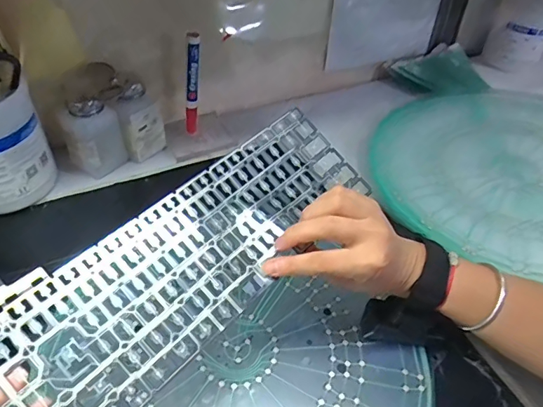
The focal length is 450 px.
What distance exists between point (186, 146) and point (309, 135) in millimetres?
250

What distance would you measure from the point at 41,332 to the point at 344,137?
0.53 meters

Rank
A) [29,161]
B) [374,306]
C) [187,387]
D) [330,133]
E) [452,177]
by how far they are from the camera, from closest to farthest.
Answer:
[187,387] → [374,306] → [29,161] → [452,177] → [330,133]

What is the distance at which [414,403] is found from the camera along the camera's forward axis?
1.248 ft

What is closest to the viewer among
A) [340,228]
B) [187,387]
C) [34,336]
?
[34,336]

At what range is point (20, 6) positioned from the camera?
47.4cm

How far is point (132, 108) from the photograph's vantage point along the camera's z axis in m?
0.55

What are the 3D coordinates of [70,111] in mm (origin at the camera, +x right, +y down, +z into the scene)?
(-231, -105, 522)

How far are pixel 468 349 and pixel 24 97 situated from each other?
0.50 metres

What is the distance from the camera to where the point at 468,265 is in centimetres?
39.9

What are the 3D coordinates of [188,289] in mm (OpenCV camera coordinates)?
(-61, 63, 334)

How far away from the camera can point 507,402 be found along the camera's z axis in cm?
38.6

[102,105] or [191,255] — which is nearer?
[191,255]

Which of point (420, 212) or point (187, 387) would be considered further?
point (420, 212)

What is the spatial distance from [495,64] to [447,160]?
0.32 metres

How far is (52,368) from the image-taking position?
0.931ft

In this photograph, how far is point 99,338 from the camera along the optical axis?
0.987ft

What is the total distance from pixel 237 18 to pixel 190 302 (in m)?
0.46

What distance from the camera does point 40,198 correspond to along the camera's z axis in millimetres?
533

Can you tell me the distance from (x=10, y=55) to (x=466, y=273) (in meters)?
0.47

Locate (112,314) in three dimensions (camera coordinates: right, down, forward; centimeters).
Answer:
(-10.9, 7.6, 31.1)

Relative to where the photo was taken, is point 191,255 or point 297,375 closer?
point 191,255

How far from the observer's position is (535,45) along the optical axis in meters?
0.71
